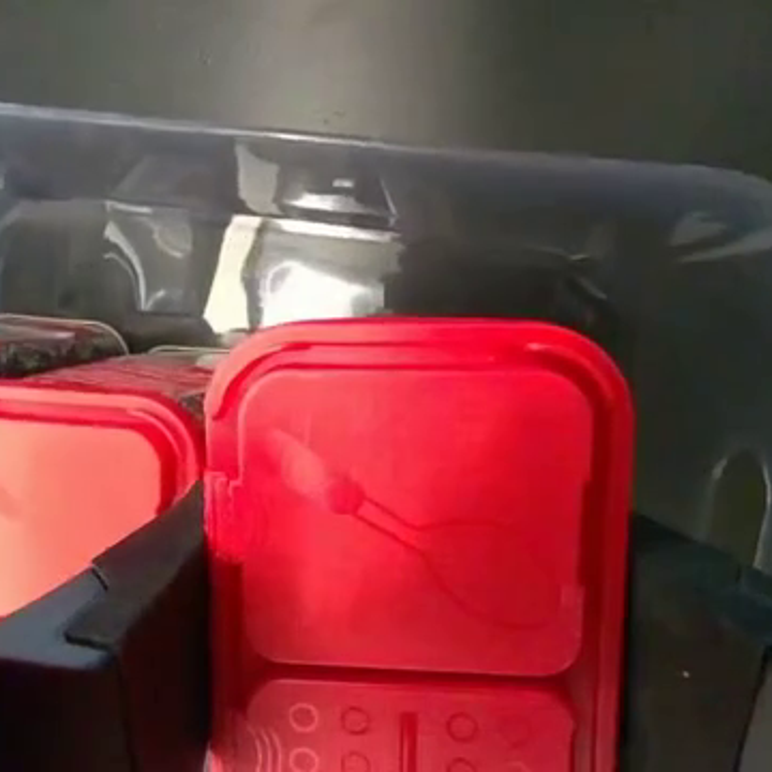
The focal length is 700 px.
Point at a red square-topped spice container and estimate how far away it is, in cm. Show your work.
Location: (412, 505)
Opposite edges: (209, 544), (627, 544)
Size in pixels = 627 − 209 = 418 px
Physical size ≈ 4.7 cm
Depth = focal length × physical size ÷ size in pixels = 700 × 4.7 ÷ 418 = 7.9 cm
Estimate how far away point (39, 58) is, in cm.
18.6
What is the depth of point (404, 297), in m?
0.18
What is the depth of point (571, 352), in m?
0.08
